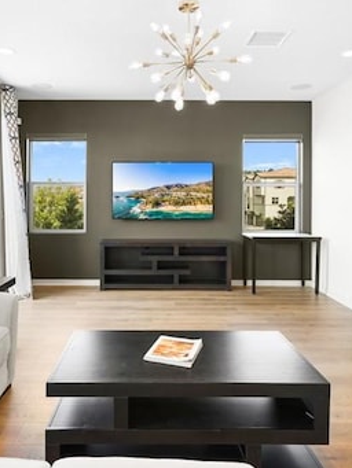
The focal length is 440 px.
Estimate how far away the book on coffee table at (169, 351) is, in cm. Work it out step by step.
Opposite edges: (150, 346), (198, 354)
Physical size ≈ 22.8 cm
Size in the image = √((198 − 150)² + (354 − 346)²) = 49 px
Distance from the camera = focal length × physical size / size in the image = 440 × 22.8 / 49 = 204.7 cm
